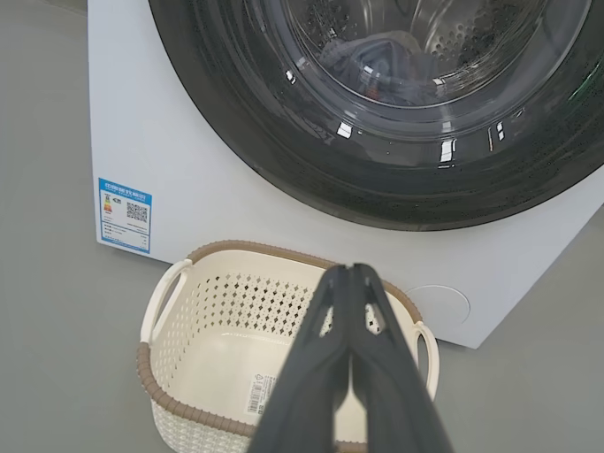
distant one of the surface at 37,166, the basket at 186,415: The surface at 37,166
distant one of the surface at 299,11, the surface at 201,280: The surface at 201,280
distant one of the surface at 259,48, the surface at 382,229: The surface at 382,229
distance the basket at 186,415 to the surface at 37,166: 512mm
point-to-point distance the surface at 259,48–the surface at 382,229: 247mm
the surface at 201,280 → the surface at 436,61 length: 350mm
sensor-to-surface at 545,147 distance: 381mm
